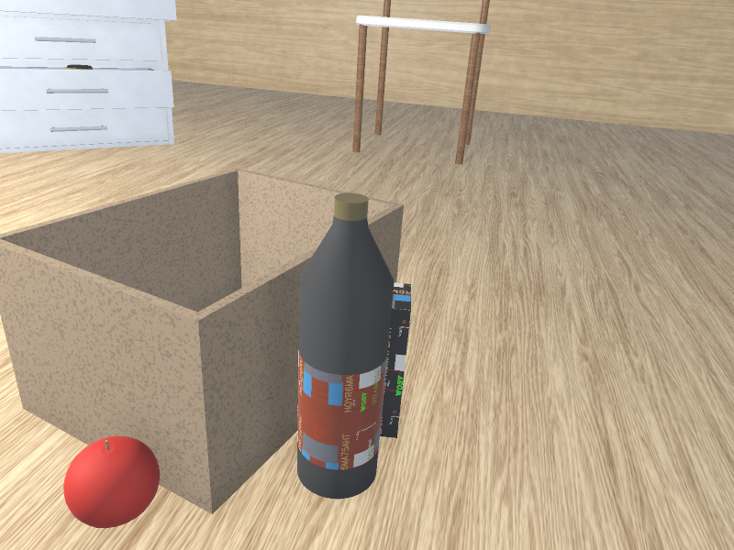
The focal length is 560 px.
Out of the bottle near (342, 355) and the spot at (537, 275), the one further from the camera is the spot at (537, 275).
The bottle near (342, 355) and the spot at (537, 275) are 736 mm apart.
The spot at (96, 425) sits 602 mm from the camera.
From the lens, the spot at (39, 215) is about 1266 mm away.
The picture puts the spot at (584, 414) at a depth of 733 mm.
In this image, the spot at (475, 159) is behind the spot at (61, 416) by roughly 1441 mm.
